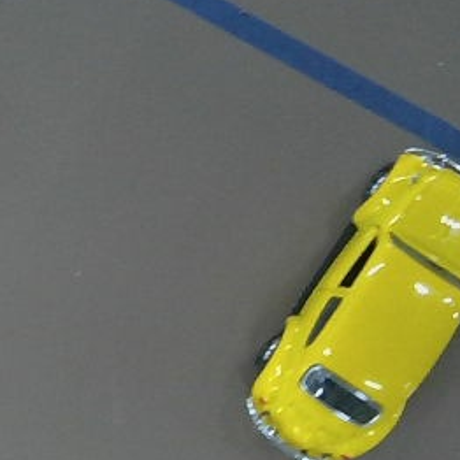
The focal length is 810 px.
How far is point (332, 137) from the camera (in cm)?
28.2
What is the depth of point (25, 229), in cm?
27.5
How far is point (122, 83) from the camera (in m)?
0.280
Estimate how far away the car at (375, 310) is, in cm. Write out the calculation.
Physical size ~ 4.5 cm
Edges: (319, 273), (440, 353)
Size in pixels = sqrt((440 - 319)**2 + (353 - 273)**2) = 145 px
Depth = focal length * physical size / size in pixels = 810 * 4.5 / 145 = 25.1 cm
